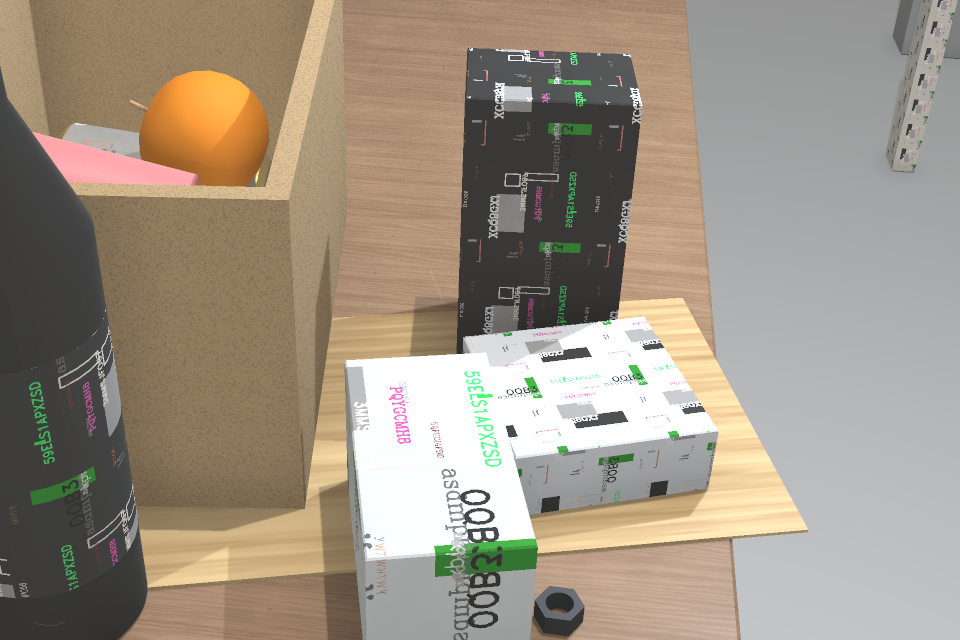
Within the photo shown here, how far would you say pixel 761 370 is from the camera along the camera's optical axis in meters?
2.079

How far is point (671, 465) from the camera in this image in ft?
2.050

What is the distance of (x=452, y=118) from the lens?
1.006 metres

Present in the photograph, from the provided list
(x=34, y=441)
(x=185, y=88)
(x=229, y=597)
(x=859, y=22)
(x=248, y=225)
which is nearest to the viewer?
(x=34, y=441)

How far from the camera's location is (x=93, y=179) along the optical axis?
61.8cm

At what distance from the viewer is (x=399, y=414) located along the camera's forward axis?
0.562 meters

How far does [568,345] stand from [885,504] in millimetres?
1282

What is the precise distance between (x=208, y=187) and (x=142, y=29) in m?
0.296

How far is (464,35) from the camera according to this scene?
1157 millimetres

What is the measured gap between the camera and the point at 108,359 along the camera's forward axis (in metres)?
0.490

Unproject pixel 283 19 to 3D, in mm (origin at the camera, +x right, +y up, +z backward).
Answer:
(-121, 185, -780)

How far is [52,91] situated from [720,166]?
2.062 metres

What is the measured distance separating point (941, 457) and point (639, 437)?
144.3 cm

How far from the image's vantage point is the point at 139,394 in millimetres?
578

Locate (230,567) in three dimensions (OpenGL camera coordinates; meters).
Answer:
(-0.115, -0.114, -0.583)

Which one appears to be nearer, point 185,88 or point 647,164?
point 185,88

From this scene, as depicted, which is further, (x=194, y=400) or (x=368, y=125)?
(x=368, y=125)
